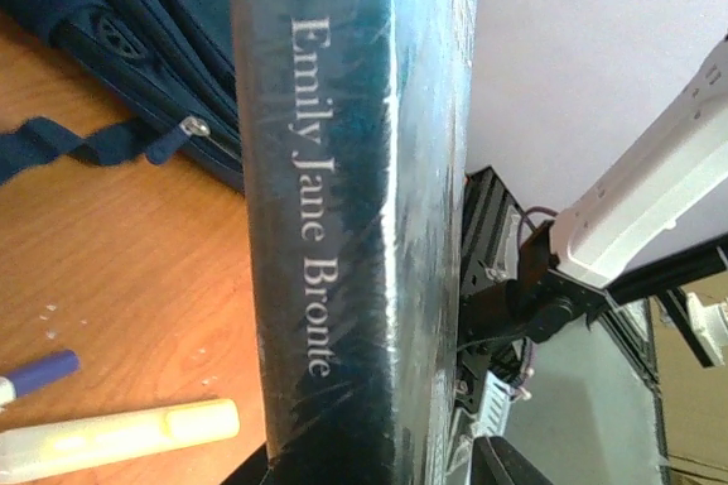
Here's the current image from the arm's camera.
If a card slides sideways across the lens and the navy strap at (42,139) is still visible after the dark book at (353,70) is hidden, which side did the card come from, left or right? right
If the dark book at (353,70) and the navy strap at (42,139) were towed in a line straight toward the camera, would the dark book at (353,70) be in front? yes
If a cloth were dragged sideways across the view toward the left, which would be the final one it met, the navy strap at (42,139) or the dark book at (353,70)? the navy strap
